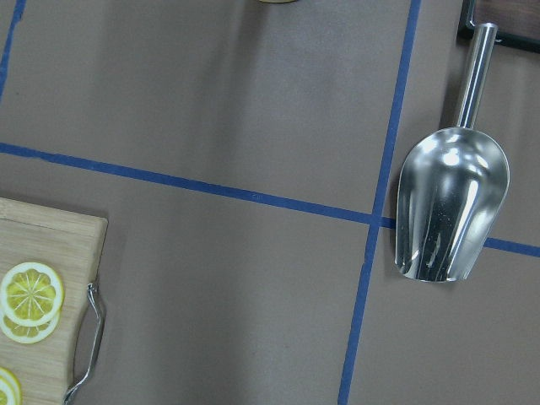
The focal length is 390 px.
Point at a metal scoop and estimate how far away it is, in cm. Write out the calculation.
Pixel: (454, 179)
Edge pixels: (425, 139), (509, 177)
Span in pixels = √((509 - 425)² + (177 - 139)²) = 92 px
True span ≈ 8.0 cm
Distance = focal length · true span / span in pixels = 390 · 8.0 / 92 = 33.9 cm
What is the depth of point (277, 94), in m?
0.395
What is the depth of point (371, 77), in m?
0.396
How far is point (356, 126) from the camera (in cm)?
39.3
